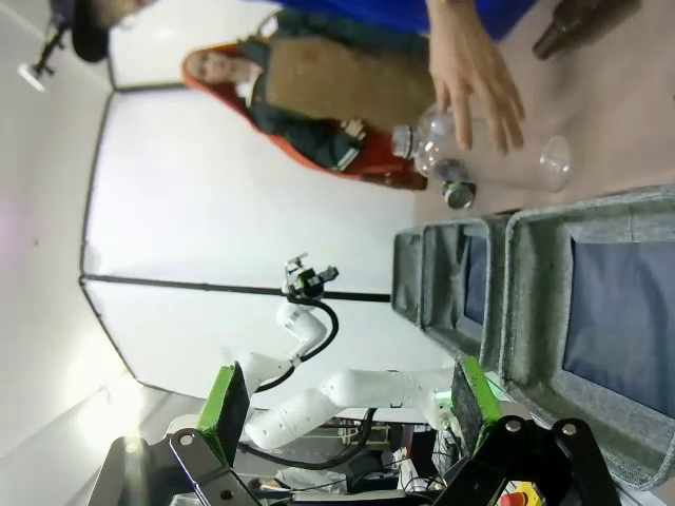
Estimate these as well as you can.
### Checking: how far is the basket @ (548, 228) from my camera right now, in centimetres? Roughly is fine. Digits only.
42

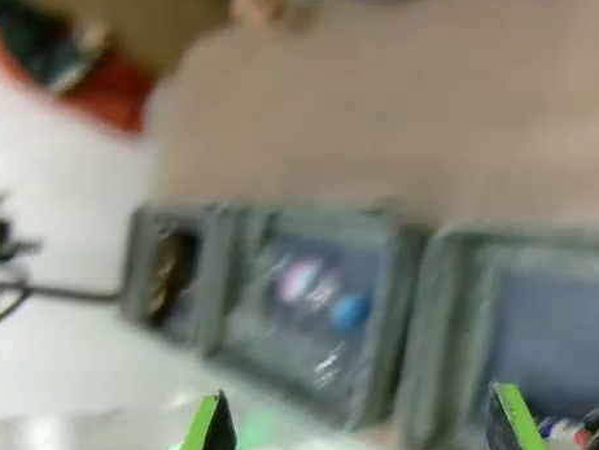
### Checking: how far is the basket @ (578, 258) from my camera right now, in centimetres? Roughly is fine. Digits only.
37

